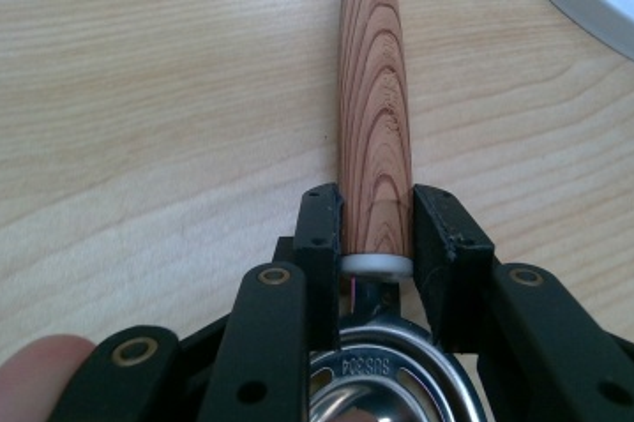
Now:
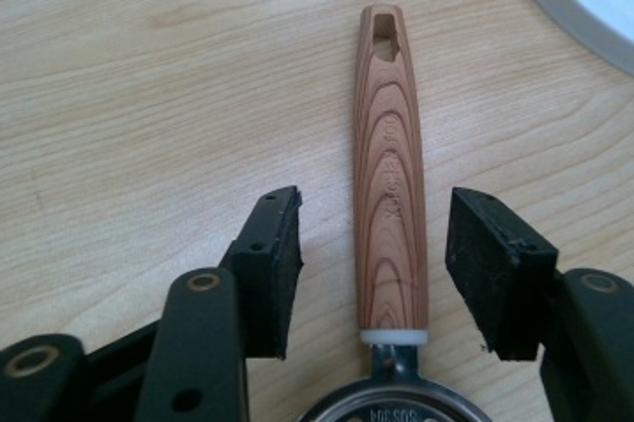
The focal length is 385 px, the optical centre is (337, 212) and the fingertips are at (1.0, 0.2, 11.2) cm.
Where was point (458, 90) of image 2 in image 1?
[438, 42]
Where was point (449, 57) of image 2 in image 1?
[430, 9]
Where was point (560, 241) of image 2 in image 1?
[540, 204]
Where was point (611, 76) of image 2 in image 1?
[593, 47]
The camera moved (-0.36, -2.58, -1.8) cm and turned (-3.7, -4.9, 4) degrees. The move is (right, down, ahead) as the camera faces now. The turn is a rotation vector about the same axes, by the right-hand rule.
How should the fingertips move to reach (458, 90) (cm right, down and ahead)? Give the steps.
Same point in image 1: (438, 42)
Lens distortion: small
Without the rotation = (438, 42) rotated by (3.7, 4.9, -4) degrees = (464, -2)
Shift in y = -2 - 90 = -92 px
Pixels from centre = -2 - 212 = -214 px
Depth = (focal length * move down - pixels from centre * move ahead) / shift = (385 * (-2.58) - (-214) * (-1.8)) / (-92) = (-993.3 - 385.2) / (-92) = -1378.5 / (-92) = 15.0 cm
Right of the camera = (x - centre x) * depth / focal length = (458 - 337) * 15.0 / 385 = 4.7 cm
Down from the camera = (y - centre y) * depth / focal length = (90 - 212) * 15.0 / 385 = -4.8 cm
From the fingertips = (right, down, depth) - fingertips = (4.7, -4.8, 15.0) - (1.0, 0.2, 11.2) = (3.7, -5.0, 3.8) cm
Would closing now pinch that exact spot? no
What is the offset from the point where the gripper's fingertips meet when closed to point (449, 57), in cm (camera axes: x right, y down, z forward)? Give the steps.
Same point in image 1: (430, 9)
Lens distortion: small
Without the rotation = (430, 9) rotated by (3.7, 4.9, -4) degrees = (454, -37)
Shift in y = -37 - 57 = -94 px
Pixels from centre = -37 - 212 = -249 px
Depth = (focal length * move down - pixels from centre * move ahead) / shift = (385 * (-2.58) - (-249) * (-1.8)) / (-94) = (-993.3 - 448.2) / (-94) = -1441.5 / (-94) = 15.3 cm
Right of the camera = (x - centre x) * depth / focal length = (449 - 337) * 15.3 / 385 = 4.5 cm
Down from the camera = (y - centre y) * depth / focal length = (57 - 212) * 15.3 / 385 = -6.2 cm
From the fingertips = (right, down, depth) - fingertips = (4.5, -6.2, 15.3) - (1.0, 0.2, 11.2) = (3.5, -6.4, 4.1) cm
Would closing now pinch that exact spot? no
